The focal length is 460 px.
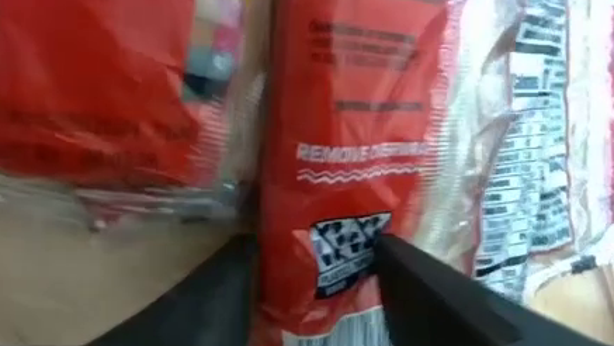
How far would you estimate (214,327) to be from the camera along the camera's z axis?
64mm

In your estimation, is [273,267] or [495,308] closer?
[495,308]

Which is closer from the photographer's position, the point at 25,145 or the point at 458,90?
the point at 25,145

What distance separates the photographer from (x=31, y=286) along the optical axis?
0.279 feet

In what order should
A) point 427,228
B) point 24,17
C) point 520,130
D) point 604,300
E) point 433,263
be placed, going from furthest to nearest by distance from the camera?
point 604,300 > point 520,130 > point 427,228 > point 433,263 > point 24,17

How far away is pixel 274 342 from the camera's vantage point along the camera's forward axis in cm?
9.8

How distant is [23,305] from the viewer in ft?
0.277

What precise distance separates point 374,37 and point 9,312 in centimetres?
9.0

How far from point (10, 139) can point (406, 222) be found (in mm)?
83

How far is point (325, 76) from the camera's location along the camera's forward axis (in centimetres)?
8.9

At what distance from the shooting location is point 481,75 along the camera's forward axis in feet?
0.415

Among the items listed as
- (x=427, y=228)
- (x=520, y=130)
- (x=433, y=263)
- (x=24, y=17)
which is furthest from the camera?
(x=520, y=130)

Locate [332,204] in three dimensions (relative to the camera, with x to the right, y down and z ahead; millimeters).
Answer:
(5, 7, 95)

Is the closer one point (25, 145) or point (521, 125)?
point (25, 145)

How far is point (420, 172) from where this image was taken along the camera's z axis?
0.360 ft

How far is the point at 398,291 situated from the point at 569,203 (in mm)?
113

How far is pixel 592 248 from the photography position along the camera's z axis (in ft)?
0.626

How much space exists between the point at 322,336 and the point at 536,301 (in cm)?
12.2

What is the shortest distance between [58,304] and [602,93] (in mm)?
195

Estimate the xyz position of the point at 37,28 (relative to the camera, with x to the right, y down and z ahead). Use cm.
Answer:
(-3.9, -2.1, 6.3)

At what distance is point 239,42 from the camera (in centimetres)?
8.2

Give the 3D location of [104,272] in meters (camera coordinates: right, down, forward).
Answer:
(-0.043, 0.021, 0.093)

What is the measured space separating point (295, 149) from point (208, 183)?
18 mm
